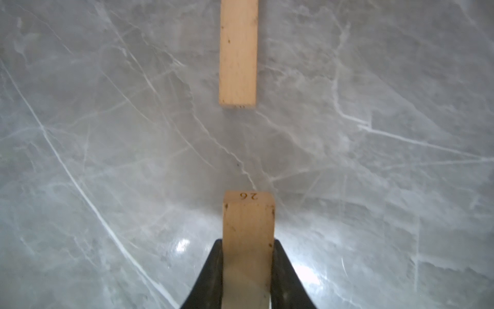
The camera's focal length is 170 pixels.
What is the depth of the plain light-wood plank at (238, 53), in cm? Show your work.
Real span ≈ 2.4 cm
Opposite edges: (219, 53), (256, 54)
Span in the image = √((256 - 219)² + (54 - 53)²) = 37 px
Depth = focal length · real span / span in the image = 170 · 2.4 / 37 = 11.0 cm
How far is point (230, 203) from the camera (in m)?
0.08
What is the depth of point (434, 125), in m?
0.12
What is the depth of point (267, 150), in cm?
12.7
